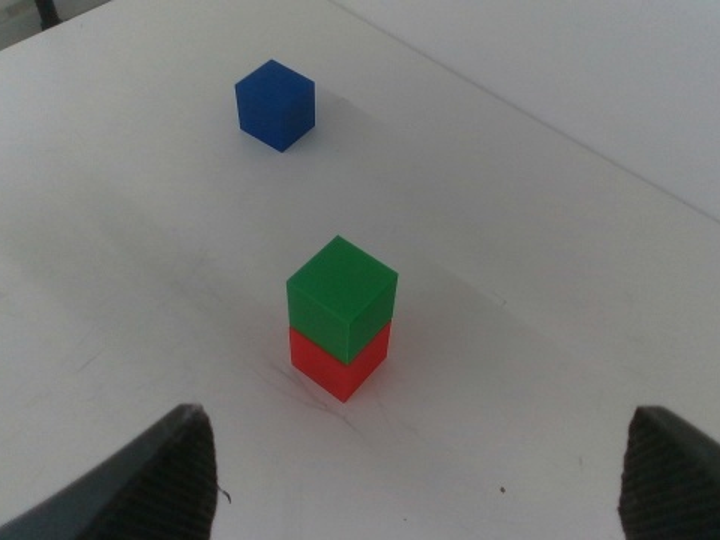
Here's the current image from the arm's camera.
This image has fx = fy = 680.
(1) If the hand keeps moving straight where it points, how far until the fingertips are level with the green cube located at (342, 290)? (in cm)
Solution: 27.5 centimeters
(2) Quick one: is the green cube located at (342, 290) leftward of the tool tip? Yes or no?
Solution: yes
